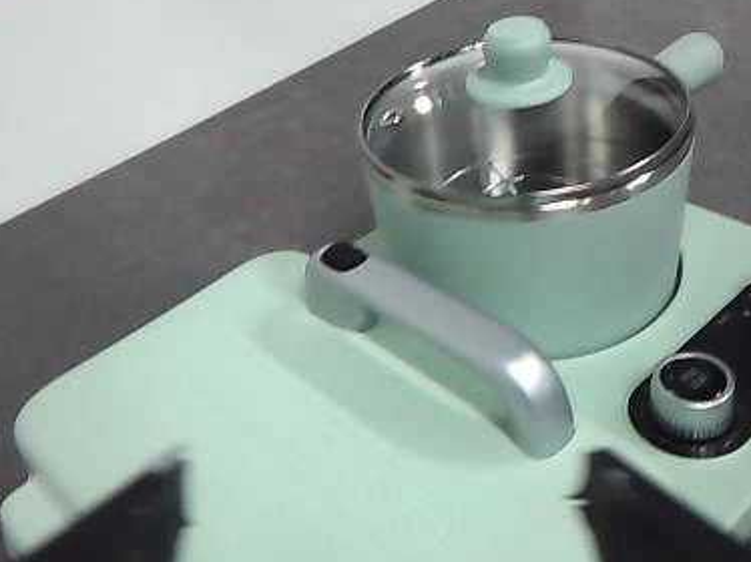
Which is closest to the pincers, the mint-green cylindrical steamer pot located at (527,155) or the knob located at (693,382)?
knob
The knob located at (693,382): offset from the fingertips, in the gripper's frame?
right 0.126 m, down 0.106 m and forward 0.229 m
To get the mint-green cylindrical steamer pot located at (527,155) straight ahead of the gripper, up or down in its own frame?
down
